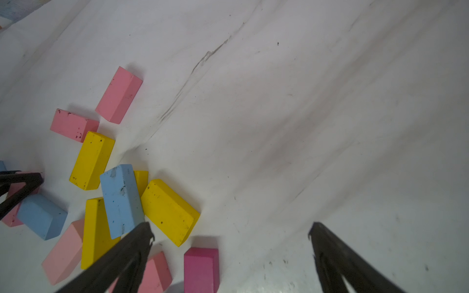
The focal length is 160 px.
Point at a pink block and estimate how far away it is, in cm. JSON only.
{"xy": [124, 86], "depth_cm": 19.7}
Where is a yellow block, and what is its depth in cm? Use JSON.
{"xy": [171, 214], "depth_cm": 15.9}
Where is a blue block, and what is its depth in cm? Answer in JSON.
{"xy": [122, 204], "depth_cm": 15.6}
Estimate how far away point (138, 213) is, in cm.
16.0
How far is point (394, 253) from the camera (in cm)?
12.8
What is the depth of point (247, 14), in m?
0.188
